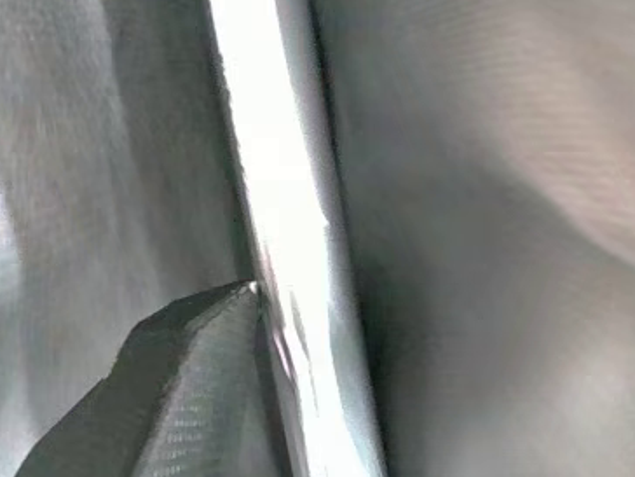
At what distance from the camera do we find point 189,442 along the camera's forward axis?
0.272 ft

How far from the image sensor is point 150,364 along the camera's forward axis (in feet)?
0.244

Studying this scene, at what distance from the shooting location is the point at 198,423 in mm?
85

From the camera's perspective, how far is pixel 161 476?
0.246ft

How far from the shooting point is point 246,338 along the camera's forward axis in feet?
0.312

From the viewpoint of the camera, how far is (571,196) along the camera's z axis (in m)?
0.108

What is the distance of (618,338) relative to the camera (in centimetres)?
10.5

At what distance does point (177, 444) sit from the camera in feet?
0.262

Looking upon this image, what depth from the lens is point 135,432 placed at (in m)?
0.069
